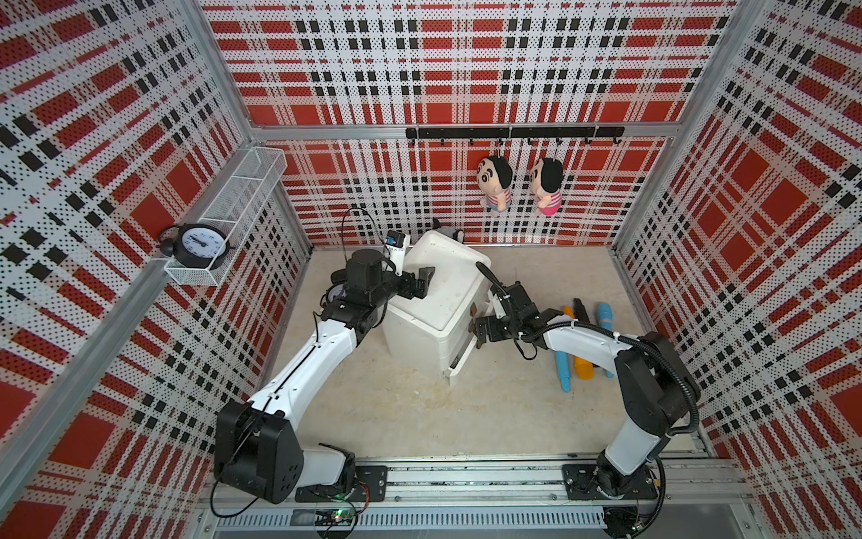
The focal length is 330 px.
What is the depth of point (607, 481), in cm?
66.0
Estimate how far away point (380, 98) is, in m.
0.861
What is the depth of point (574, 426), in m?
0.832
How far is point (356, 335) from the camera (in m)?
0.570
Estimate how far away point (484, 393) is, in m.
0.893
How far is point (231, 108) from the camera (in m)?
0.845
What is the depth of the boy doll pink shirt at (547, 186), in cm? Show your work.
Real span ≈ 16.9 cm
Edge pixels: (547, 157), (547, 214)
Span in pixels = 214 - 157 = 57 px
Depth = focal length * real span / span in pixels = 330 * 16.9 / 57 = 97.8 cm
